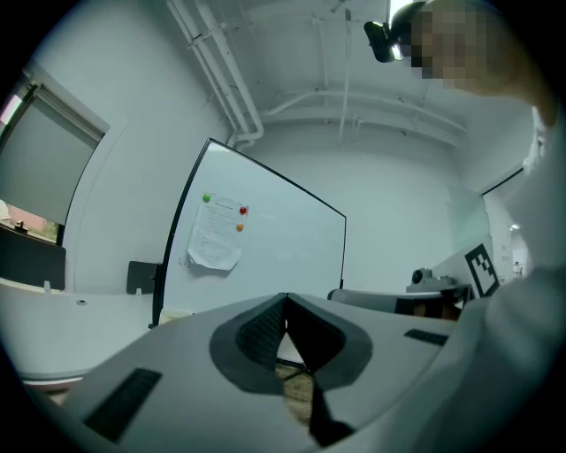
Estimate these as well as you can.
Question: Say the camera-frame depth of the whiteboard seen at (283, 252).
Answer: Approximately 70.5 centimetres

